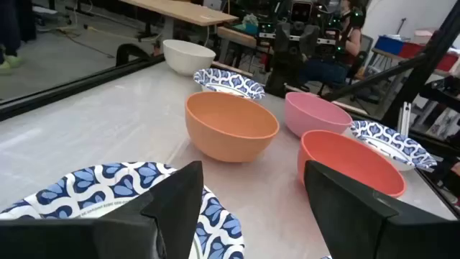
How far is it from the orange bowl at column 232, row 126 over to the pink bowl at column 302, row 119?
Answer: approx 154 mm
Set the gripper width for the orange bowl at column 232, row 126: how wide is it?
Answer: Just about 128 mm.
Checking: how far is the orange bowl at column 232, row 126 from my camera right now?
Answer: I'd estimate 440 mm.
